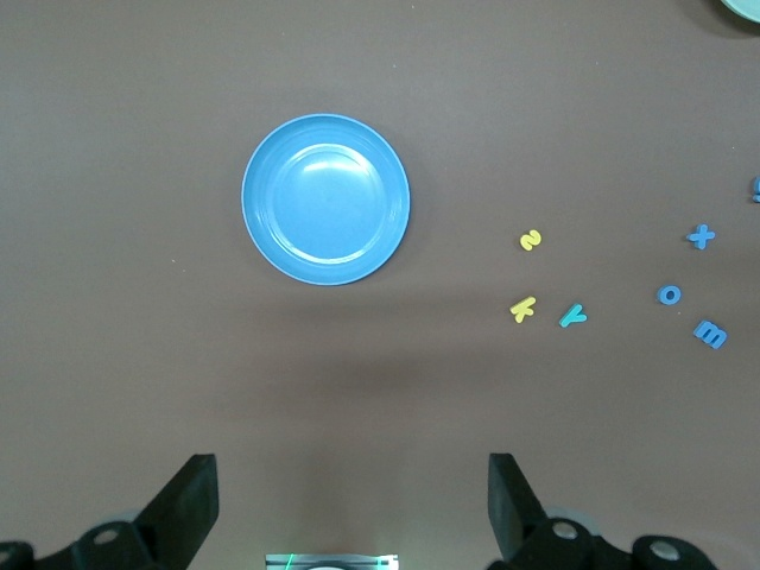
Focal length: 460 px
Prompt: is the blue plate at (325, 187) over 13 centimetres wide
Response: yep

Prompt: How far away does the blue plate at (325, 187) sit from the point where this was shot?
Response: 0.553 metres

